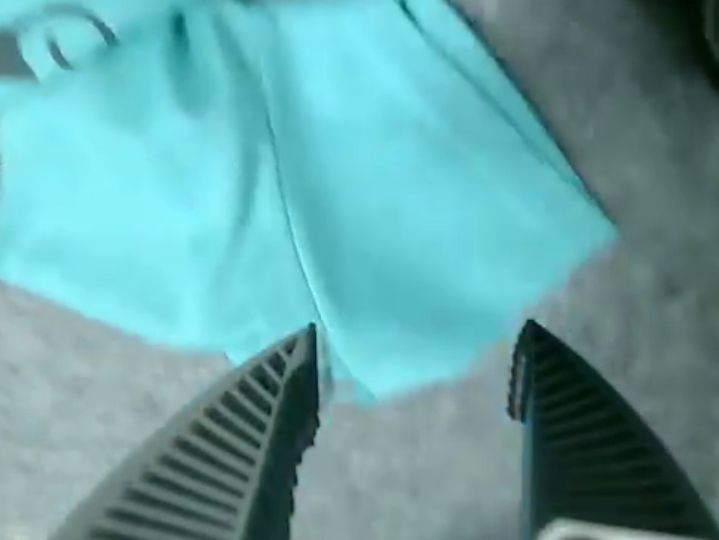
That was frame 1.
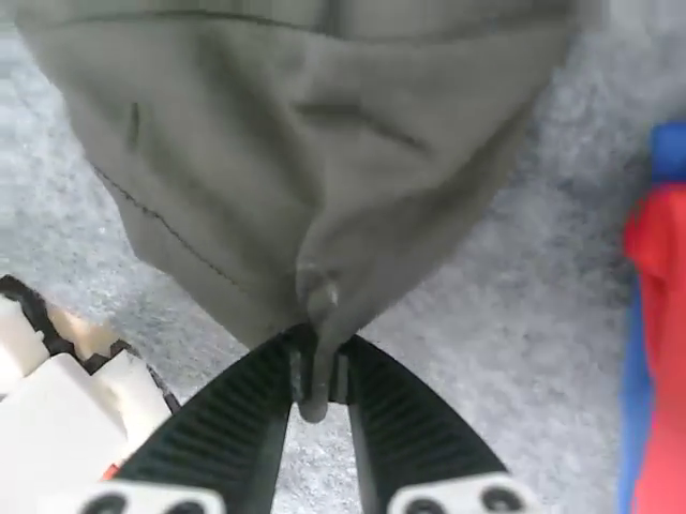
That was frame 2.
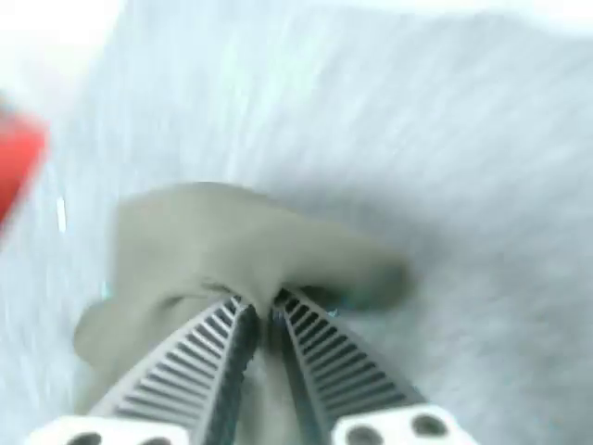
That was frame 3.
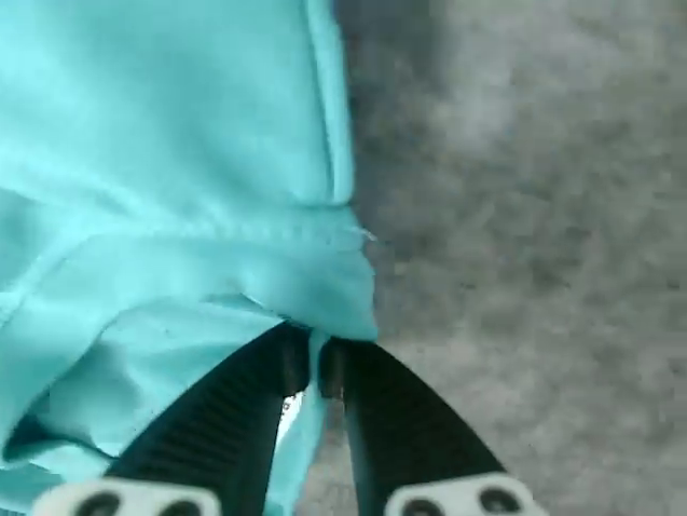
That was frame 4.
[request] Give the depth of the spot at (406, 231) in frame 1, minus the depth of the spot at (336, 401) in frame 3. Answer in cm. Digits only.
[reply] 13.0
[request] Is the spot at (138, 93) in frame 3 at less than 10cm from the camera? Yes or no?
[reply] No.
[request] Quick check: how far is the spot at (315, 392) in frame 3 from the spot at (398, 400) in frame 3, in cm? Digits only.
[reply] 1.7
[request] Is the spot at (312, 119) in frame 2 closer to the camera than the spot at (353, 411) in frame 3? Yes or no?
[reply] No.
